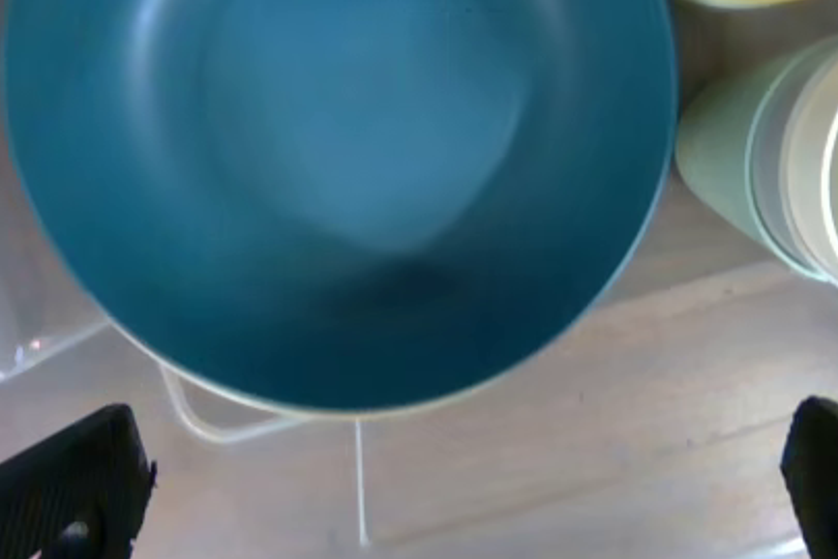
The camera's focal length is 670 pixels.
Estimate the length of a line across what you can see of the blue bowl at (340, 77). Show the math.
True size ≈ 20.4 cm
Opposite edges: (7, 120), (673, 120)
Size in pixels = 673 − 7 = 666 px
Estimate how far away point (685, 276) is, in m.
0.302
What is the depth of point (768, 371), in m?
0.312
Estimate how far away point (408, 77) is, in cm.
25.6
